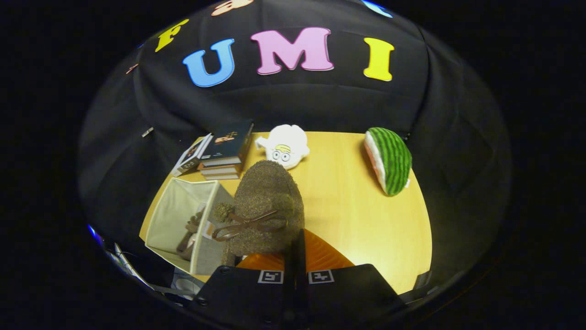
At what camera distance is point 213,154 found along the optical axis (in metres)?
0.47

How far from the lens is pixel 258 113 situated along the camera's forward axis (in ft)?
2.44

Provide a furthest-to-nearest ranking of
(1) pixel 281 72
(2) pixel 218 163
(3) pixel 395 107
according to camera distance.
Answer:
1. (3) pixel 395 107
2. (1) pixel 281 72
3. (2) pixel 218 163

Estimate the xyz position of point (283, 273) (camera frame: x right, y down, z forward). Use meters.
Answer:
(-0.008, 0.067, 0.065)

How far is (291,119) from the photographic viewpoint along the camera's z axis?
0.77 meters

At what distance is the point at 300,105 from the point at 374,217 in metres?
0.66

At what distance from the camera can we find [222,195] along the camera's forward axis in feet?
1.10

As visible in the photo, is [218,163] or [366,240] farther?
[218,163]

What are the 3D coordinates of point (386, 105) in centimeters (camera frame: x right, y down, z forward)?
(49.6, -41.2, 64.6)

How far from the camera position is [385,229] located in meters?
0.34

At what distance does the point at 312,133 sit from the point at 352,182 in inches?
13.60

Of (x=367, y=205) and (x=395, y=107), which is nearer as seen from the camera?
(x=367, y=205)

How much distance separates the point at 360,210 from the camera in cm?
39.9

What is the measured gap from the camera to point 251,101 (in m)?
0.68

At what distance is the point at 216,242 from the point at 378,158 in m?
0.51

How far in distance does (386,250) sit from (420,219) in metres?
0.16

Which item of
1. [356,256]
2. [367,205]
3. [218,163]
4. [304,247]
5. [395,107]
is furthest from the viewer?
[395,107]

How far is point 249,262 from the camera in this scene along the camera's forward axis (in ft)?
0.27

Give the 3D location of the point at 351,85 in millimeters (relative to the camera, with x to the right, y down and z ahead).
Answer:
(264, -473, 581)

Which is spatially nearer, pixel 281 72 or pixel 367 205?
pixel 367 205

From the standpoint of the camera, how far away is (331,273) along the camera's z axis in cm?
6.3

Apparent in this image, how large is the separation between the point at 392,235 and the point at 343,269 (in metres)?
0.38

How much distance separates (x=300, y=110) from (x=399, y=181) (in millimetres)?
602
